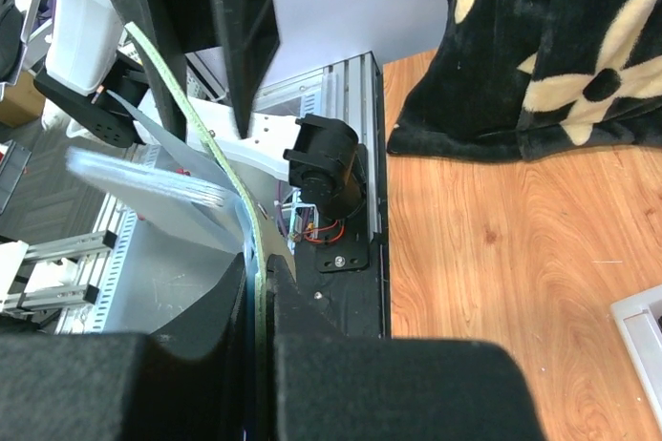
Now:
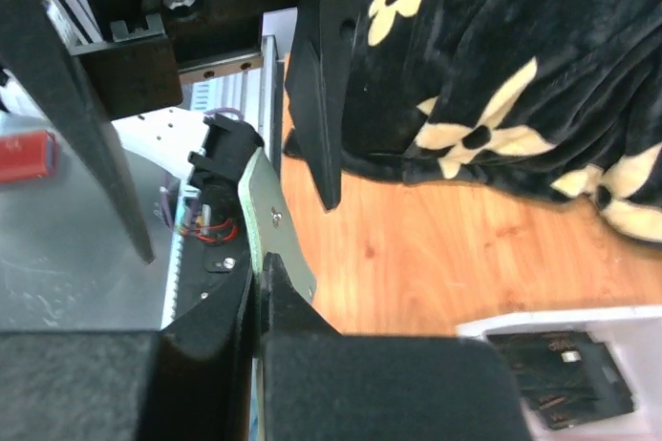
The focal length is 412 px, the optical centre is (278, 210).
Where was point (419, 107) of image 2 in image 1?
[521, 68]
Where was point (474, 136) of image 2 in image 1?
[598, 85]
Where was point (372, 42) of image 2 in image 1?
[459, 20]
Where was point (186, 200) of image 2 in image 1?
[298, 210]
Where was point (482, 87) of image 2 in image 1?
[592, 23]
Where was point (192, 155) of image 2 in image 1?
[286, 151]
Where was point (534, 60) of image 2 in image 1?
out of view
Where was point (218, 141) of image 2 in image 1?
[311, 139]
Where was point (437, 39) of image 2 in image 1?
out of view
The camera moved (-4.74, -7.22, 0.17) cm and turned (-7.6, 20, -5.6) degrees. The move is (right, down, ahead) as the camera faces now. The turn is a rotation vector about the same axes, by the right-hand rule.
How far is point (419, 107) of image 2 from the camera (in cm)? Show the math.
In image 1: (521, 68)
Lens distortion: small
Corrected for the turn = (521, 68) rotated by (7.6, -20, 5.6) degrees = (375, 43)
Shift in y = 43 - 107 = -64 px
Pixels from centre = 43 - 210 = -167 px
Depth = (focal length · move down - pixels from centre · move ahead) / shift = (412 · (-7.22) - (-167) · 0.17) / (-64) = (-2974.64 - (-28.39)) / (-64) = -2946.25 / (-64) = 46.0 cm
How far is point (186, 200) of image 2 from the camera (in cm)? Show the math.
In image 1: (298, 210)
Lens distortion: small
Corrected for the turn = (298, 210) rotated by (7.6, -20, 5.6) degrees = (153, 148)
Shift in y = 148 - 200 = -52 px
Pixels from centre = 148 - 210 = -62 px
Depth = (focal length · move down - pixels from centre · move ahead) / shift = (412 · (-7.22) - (-62) · 0.17) / (-52) = (-2974.64 - (-10.54)) / (-52) = -2964.1 / (-52) = 57.0 cm
